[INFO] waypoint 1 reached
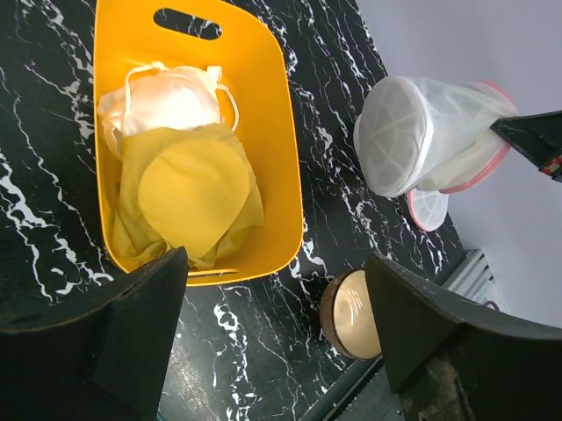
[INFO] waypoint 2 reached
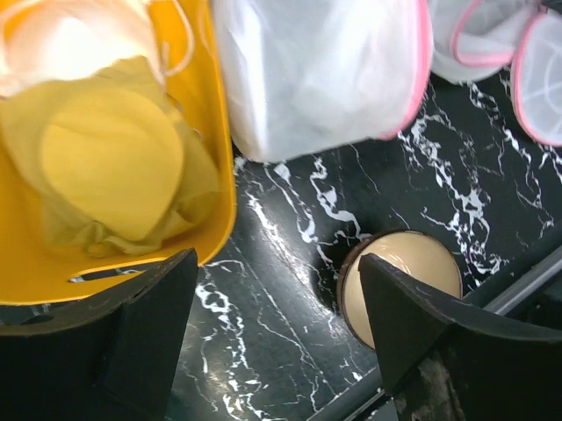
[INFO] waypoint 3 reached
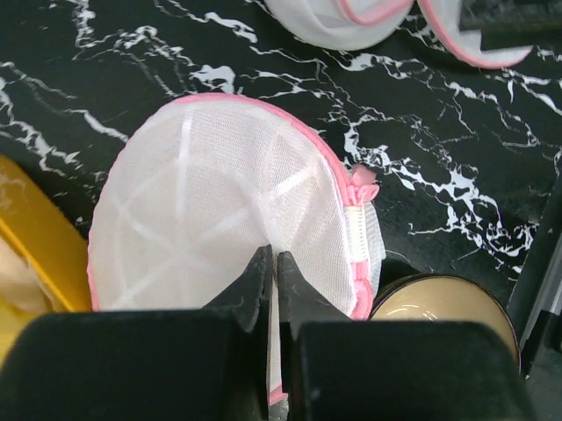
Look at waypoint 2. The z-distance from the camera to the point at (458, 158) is 42 cm.
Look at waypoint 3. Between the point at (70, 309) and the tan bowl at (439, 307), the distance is 27 cm.
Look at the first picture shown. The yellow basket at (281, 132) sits 41 cm from the camera.
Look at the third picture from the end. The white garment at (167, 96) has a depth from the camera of 38 cm.
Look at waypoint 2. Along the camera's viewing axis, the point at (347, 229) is 40 cm out.
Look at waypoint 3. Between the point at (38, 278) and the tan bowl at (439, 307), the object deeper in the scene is the tan bowl at (439, 307).
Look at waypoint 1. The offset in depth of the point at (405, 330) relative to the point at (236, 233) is -34 cm.
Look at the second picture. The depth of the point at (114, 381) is 9 cm.
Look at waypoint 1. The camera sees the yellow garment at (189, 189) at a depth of 40 cm.
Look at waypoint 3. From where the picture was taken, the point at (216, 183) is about 15 cm away.
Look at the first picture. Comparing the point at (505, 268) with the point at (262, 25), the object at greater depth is the point at (505, 268).
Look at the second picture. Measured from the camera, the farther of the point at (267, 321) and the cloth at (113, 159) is the point at (267, 321).
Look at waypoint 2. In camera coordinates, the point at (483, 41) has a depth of 38 cm.
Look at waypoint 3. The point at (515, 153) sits 34 cm from the camera.
